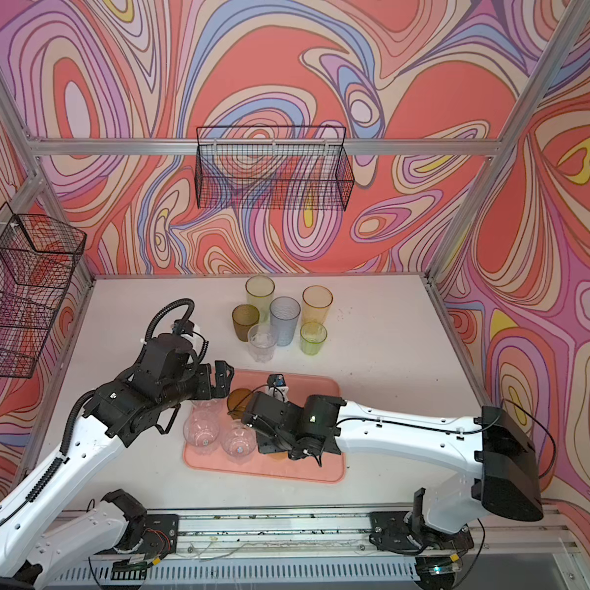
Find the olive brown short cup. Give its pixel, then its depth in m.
(244, 316), 1.032 m
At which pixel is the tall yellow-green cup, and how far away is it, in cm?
(259, 290), 101.3 cm
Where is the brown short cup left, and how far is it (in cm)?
(238, 400), 87.1 cm
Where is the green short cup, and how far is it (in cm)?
(313, 334), 103.6 cm
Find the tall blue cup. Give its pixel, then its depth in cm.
(283, 311), 102.9 cm
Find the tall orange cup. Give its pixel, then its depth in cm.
(316, 299), 99.4 cm
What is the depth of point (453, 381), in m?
0.99
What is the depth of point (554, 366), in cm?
77.4
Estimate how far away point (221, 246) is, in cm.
118.1
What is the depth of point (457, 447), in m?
0.44
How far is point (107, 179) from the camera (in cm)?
100.3
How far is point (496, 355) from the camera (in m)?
0.96
